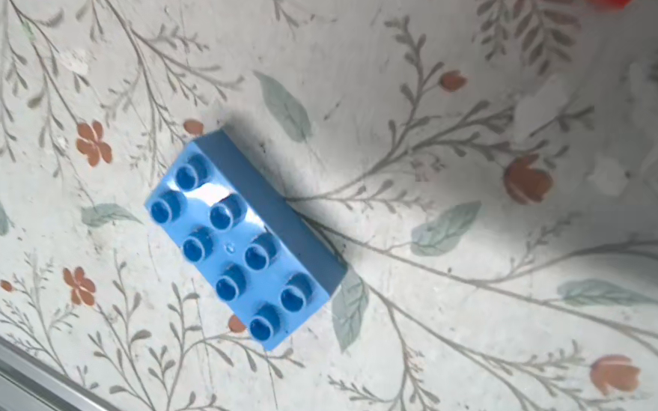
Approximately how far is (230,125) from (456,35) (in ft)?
0.248

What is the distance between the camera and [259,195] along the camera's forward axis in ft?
0.525

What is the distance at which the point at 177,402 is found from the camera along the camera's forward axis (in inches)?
8.31

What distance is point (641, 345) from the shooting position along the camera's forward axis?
151 millimetres

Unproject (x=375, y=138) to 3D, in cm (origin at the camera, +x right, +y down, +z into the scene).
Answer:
(1.3, -1.9, 15.6)

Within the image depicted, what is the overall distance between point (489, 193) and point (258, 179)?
2.78 inches

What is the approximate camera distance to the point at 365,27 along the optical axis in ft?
0.486

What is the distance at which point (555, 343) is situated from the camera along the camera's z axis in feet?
0.515

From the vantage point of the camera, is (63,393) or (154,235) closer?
(154,235)

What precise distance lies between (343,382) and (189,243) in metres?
0.072

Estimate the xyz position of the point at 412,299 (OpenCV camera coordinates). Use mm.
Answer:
(25, 28, 167)

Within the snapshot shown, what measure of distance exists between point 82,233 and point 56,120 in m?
0.045

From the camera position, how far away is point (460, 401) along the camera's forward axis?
17.1 cm

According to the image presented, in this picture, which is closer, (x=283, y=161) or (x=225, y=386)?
(x=283, y=161)

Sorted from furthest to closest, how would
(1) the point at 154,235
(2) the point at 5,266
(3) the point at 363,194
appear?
1. (2) the point at 5,266
2. (1) the point at 154,235
3. (3) the point at 363,194

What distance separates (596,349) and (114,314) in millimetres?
176

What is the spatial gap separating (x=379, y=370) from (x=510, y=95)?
0.093 metres

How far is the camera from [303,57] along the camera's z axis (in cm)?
15.6

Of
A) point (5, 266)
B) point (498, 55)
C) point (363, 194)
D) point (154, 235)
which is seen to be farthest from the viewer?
point (5, 266)

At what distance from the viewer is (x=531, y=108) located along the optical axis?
0.142 m

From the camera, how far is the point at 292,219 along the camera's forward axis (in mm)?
165

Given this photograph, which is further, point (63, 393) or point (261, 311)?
point (63, 393)

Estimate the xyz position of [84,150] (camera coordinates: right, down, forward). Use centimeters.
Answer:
(-9.9, -2.1, 19.1)
